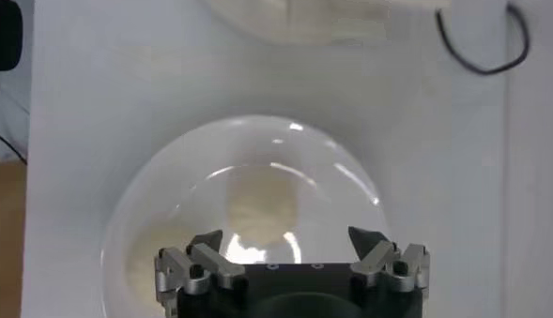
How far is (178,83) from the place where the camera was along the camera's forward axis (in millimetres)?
330

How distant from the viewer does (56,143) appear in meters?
0.300

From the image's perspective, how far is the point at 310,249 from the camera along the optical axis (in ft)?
1.172

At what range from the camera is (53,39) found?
11.90 inches

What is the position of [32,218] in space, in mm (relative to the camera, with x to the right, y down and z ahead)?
(-236, 57, 293)

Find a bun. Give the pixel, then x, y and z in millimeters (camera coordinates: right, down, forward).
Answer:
(262, 204), at (-16, 50, 344)

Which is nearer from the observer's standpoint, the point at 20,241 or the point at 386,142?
the point at 386,142

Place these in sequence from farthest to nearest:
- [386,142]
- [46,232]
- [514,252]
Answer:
[514,252] → [386,142] → [46,232]

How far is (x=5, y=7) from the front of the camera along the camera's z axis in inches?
27.68

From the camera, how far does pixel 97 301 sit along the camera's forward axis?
0.305 meters

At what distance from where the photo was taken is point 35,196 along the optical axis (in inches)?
11.58

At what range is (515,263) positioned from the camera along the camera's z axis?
43.8 cm

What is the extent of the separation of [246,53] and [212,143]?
4.46 inches

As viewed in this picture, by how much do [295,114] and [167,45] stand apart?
15.8 cm

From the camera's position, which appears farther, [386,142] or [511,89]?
[511,89]

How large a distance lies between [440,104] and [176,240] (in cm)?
37.1

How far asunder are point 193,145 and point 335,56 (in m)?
0.201

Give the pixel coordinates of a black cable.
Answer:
(486,72)

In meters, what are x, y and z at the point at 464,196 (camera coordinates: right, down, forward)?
(0.255, 0.051, 0.419)
